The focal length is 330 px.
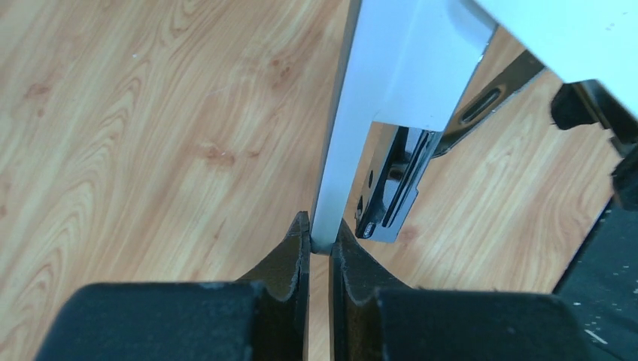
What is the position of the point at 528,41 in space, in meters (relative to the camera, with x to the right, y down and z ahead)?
(0.039, -0.027, 0.062)

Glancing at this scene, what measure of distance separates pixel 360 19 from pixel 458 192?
0.721 ft

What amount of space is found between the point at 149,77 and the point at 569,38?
30.5 centimetres

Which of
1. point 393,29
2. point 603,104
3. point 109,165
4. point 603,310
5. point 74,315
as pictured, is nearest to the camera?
point 74,315

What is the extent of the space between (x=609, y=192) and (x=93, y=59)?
0.441 m

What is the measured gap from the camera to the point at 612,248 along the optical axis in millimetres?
242

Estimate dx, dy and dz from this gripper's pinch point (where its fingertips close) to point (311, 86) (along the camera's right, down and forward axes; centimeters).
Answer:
(-0.9, -9.7, 11.9)

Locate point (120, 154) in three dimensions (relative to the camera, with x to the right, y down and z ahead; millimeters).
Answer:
(-180, -26, 285)

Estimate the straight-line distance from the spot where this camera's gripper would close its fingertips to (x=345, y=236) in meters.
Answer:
0.037

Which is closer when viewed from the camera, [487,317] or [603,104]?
[487,317]

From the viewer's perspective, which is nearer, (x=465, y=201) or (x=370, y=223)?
(x=370, y=223)

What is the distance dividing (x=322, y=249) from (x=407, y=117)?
0.181 ft

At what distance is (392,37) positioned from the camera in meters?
0.065

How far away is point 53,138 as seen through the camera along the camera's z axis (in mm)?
291

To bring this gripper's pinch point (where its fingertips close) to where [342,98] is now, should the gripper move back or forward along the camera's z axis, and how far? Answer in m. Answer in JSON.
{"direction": "back", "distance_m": 0.075}

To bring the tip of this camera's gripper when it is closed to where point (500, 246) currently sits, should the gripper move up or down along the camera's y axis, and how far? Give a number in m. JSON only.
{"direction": "down", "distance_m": 0.031}

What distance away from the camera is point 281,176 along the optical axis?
0.270 m

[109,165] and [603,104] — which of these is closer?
[603,104]

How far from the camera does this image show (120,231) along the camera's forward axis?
284 millimetres

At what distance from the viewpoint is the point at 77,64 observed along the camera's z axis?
0.949 ft

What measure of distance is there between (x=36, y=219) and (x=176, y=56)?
0.643 ft

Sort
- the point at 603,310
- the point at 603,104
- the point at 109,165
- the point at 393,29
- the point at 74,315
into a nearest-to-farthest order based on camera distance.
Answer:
the point at 74,315, the point at 393,29, the point at 603,104, the point at 603,310, the point at 109,165

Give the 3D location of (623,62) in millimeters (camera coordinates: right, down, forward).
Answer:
(59, -24, 64)

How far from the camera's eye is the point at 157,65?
0.282 metres

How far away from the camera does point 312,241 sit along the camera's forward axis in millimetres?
110

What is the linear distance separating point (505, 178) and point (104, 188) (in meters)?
0.338

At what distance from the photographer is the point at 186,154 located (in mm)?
278
